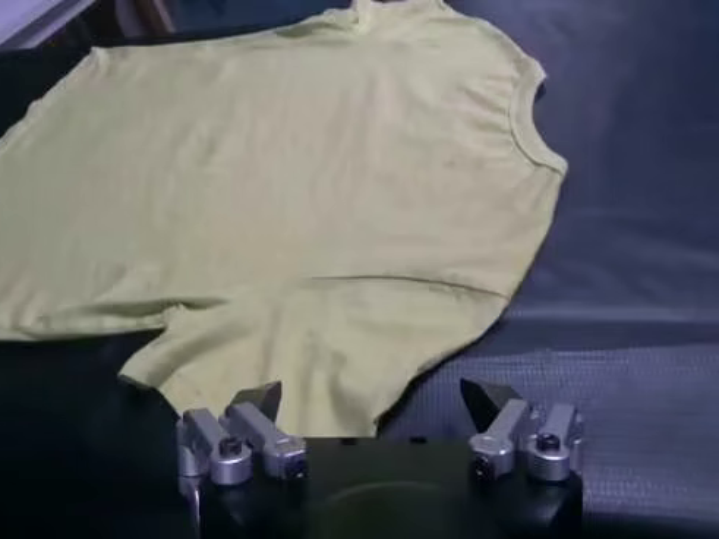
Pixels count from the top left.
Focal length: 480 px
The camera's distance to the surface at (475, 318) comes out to 0.284 m.
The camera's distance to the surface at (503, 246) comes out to 0.315 m.
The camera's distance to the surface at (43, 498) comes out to 0.258 m.
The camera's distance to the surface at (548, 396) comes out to 0.250 m.
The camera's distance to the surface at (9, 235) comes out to 0.414 m.
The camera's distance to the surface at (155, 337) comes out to 0.316 m.
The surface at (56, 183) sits 0.461 m from the camera.
